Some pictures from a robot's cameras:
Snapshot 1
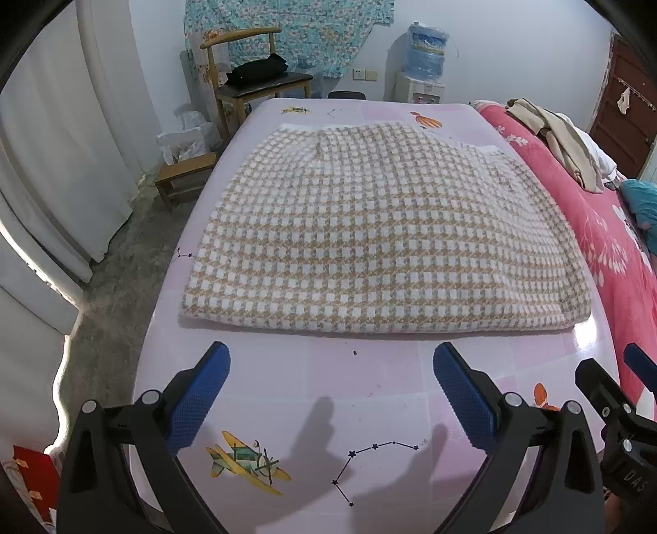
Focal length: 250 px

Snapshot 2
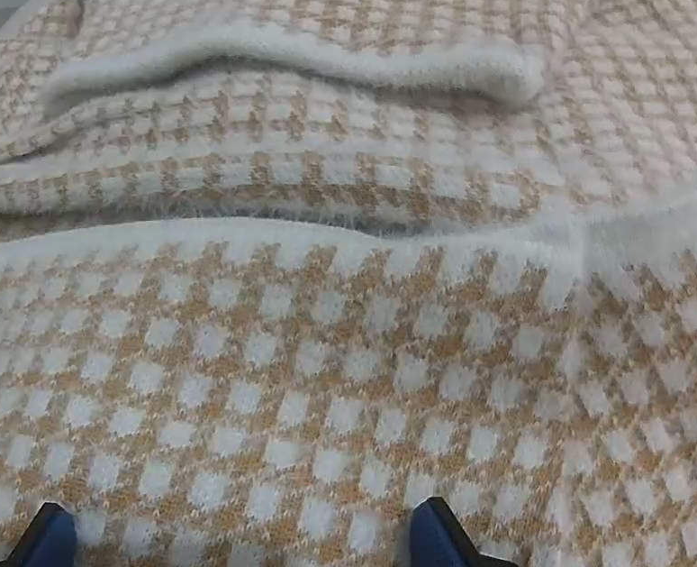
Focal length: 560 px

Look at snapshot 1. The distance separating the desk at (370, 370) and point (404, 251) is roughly 3.9 inches.
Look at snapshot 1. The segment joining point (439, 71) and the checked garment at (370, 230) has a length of 63.3 inches.
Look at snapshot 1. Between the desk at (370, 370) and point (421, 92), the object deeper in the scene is point (421, 92).
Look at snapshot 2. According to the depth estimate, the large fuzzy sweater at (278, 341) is 4.8 inches from the camera.
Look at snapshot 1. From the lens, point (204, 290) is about 7.2 inches away.
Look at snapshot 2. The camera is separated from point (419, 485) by 4.4 inches.
